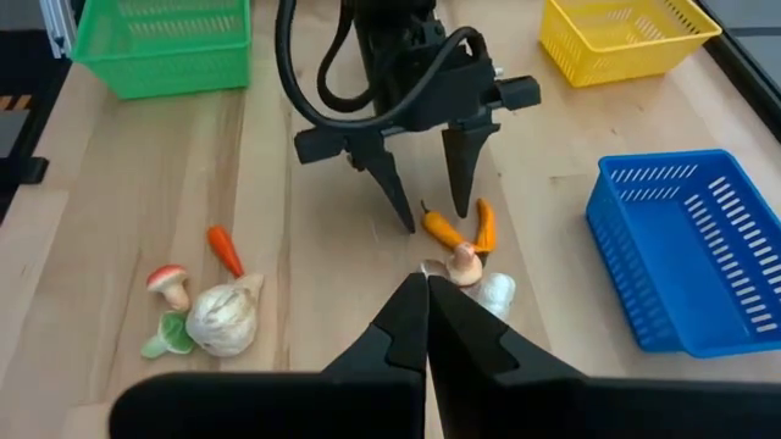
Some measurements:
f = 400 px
- With the least rotation, the arm should get the garlic bulb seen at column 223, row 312 off the edge of the image. Should the camera yaw right or left?
- right
- Does dragging the red-capped toy mushroom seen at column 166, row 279 leftward take it away from the middle of the image?
- yes
- To keep a napkin apart from the blue basket seen at column 681, row 218, which side of the photo, right or left, should it be placed on?
- left
- If you faced the camera, which of your ears, right or left, would be nearer to the garlic bulb?
- right
